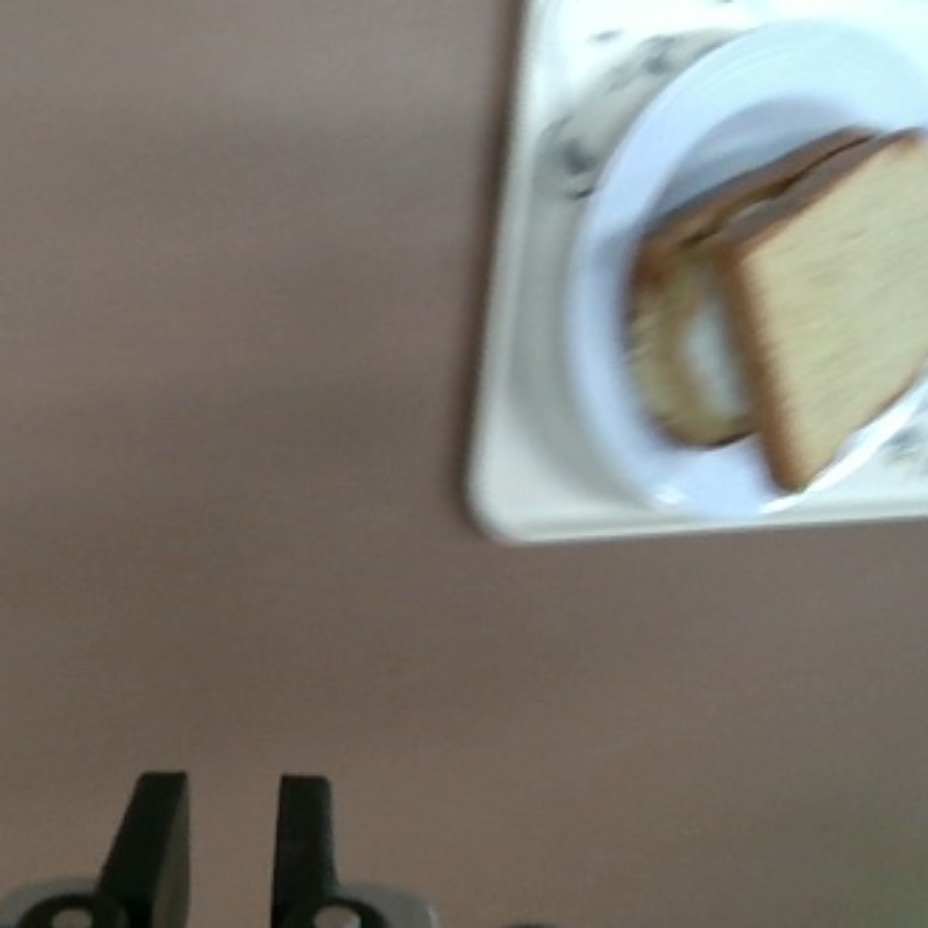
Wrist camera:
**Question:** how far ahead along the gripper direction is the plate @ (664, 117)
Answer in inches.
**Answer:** Around 13.2 inches

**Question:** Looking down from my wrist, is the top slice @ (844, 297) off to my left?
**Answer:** No

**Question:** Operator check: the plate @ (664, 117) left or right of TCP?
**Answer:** Right

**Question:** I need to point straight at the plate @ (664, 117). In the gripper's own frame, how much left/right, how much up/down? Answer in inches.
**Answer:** 6.7 inches to the right, 7.4 inches up

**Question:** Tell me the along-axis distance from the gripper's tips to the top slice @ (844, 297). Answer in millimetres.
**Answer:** Around 321 millimetres

